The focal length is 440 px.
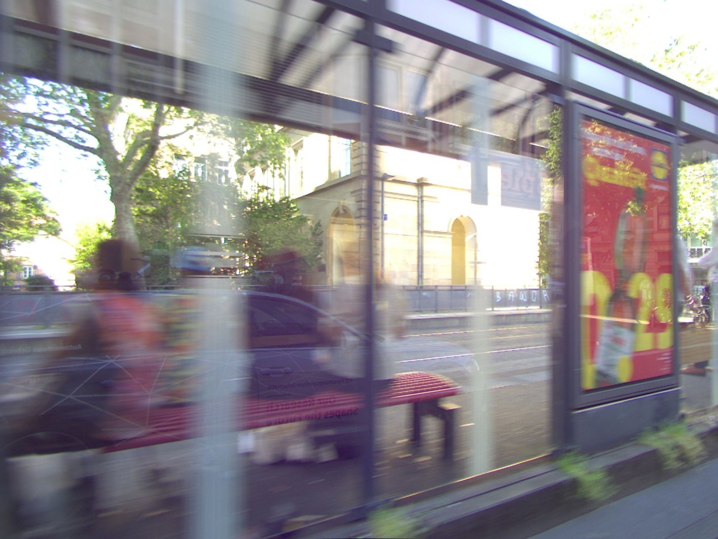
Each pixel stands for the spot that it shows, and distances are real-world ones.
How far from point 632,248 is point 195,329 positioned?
28.7 feet

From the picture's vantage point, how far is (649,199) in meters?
3.22

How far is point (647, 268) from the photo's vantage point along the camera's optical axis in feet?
10.5

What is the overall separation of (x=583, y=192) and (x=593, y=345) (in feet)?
3.14

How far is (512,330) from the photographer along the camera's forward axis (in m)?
11.9

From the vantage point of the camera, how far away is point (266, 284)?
2250 millimetres

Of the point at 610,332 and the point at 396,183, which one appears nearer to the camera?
the point at 610,332

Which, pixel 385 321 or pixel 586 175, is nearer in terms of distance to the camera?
pixel 385 321

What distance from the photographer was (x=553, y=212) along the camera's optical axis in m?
2.74

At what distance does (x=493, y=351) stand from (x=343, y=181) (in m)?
15.5

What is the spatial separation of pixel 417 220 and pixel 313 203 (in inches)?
248

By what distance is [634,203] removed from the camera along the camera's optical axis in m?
3.12

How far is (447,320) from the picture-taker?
1332 cm

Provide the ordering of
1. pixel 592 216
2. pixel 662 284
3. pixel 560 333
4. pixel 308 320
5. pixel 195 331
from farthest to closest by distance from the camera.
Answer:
pixel 195 331
pixel 662 284
pixel 592 216
pixel 560 333
pixel 308 320

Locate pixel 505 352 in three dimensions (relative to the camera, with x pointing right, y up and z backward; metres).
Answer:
(2.77, -1.50, -8.26)

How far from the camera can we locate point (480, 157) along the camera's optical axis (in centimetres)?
242

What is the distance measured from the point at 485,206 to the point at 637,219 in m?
1.50

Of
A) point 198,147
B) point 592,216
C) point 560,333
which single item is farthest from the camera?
point 592,216

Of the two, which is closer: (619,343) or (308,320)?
(308,320)

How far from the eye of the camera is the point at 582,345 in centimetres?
279

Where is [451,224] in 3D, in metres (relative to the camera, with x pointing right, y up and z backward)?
(5.93, 2.74, -28.13)

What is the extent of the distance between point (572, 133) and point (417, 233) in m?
20.0

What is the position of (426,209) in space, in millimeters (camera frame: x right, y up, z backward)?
(3470, 2985, -22730)
